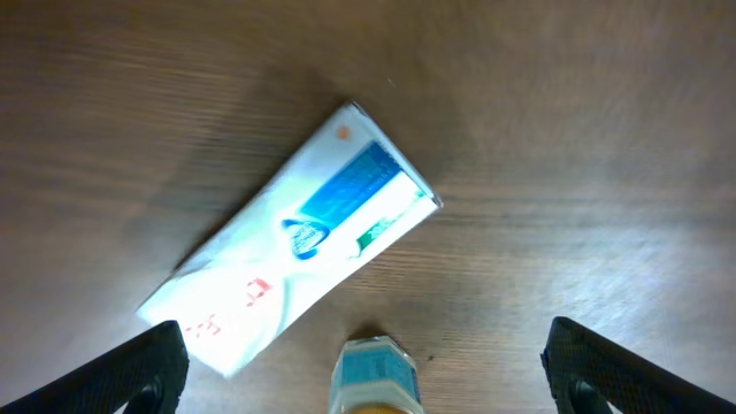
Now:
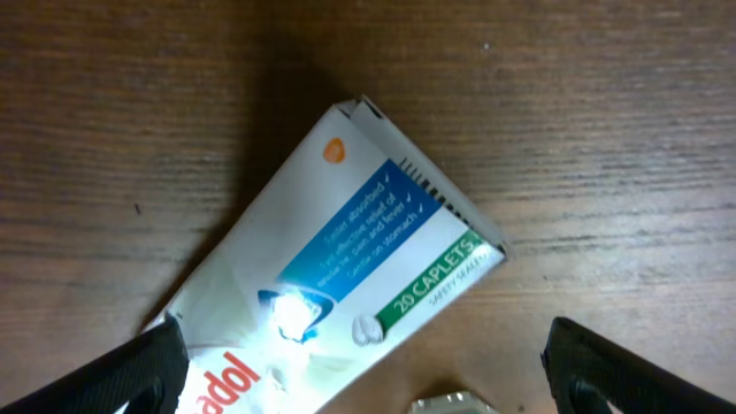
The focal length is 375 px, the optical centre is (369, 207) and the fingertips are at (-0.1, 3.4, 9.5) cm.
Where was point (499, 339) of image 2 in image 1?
[411, 293]
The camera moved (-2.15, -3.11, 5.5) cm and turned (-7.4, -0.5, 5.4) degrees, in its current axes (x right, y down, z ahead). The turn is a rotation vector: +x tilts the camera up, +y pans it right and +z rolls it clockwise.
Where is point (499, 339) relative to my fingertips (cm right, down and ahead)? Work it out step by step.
Same point in image 1: (411, 293)
Lens distortion: small
Corrected for the turn = (411, 293) rotated by (7.4, 0.5, -5.4) degrees = (419, 239)
Shift in y = 239 - 339 = -100 px
Pixels from centre = 239 - 207 = 32 px
Depth = (focal length × move down - pixels from centre × move ahead) / shift = (375 × (-3.11) - 32 × 5.5) / (-100) = (-1166.25 - 176) / (-100) = -1342.25 / (-100) = 13.4 cm
Right of the camera = (x - centre x) × depth / focal length = (499 - 369) × 13.4 / 375 = 4.6 cm
Down from the camera = (y - centre y) × depth / focal length = (339 - 207) × 13.4 / 375 = 4.7 cm
Offset = (right, down, depth) - fingertips = (4.6, 4.7, 13.4) - (-0.1, 3.4, 9.5) = (4.7, 1.3, 3.9) cm
Between the fingers? no
